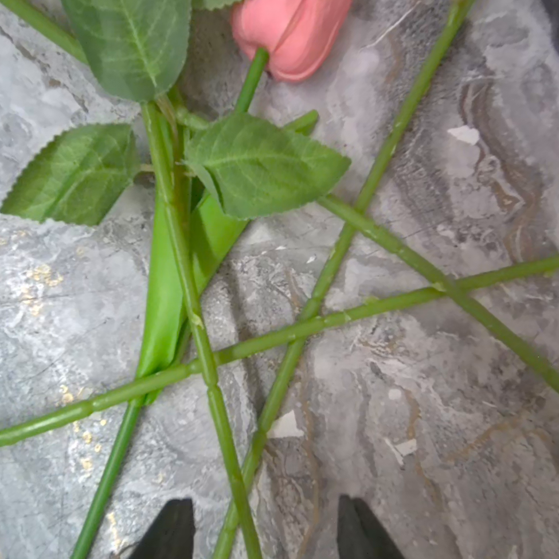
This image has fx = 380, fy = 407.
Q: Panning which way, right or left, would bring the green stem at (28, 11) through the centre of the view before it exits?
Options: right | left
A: left
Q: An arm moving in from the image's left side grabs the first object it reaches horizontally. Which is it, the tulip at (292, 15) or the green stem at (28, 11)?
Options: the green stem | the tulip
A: the green stem
